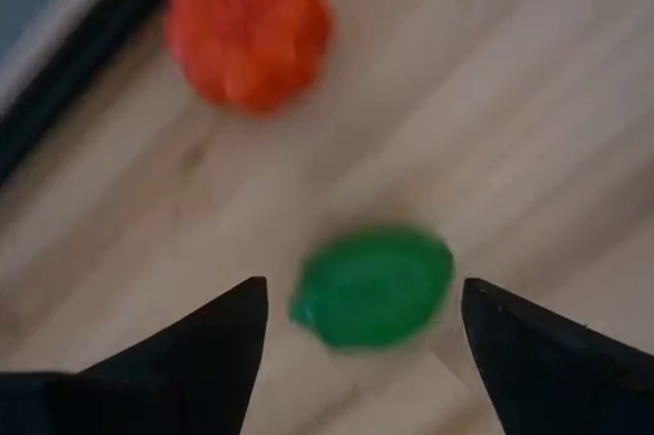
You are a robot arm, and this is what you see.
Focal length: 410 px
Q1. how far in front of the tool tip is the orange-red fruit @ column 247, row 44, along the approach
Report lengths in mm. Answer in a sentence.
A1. The fingertips would come level with the orange-red fruit @ column 247, row 44 after a forward move of 97 millimeters.

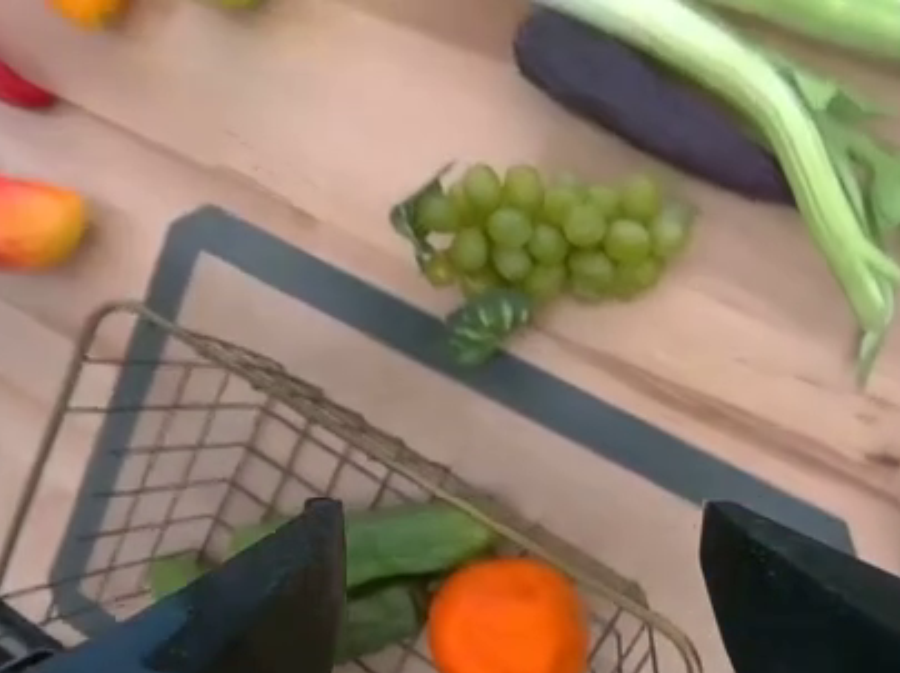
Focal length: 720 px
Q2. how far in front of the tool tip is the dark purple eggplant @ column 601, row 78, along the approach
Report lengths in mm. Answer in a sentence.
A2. The fingertips would come level with the dark purple eggplant @ column 601, row 78 after a forward move of 262 millimeters.

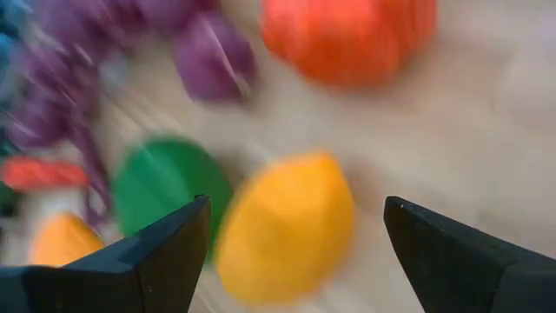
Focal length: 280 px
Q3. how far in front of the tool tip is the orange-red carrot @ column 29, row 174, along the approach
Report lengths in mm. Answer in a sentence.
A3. The fingertips would come level with the orange-red carrot @ column 29, row 174 after a forward move of 190 millimeters.

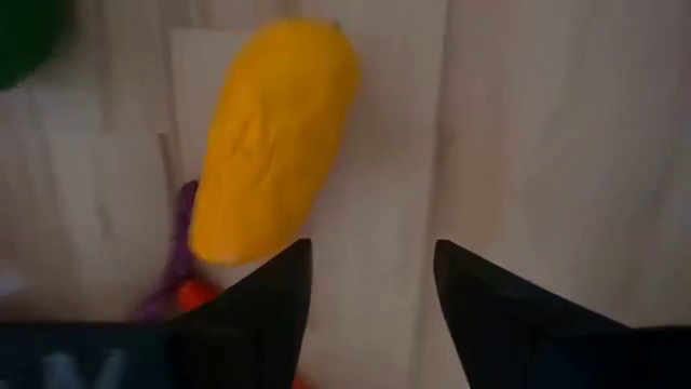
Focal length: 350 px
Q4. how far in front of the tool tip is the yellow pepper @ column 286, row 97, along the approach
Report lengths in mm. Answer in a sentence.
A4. The fingertips would come level with the yellow pepper @ column 286, row 97 after a forward move of 46 millimeters.

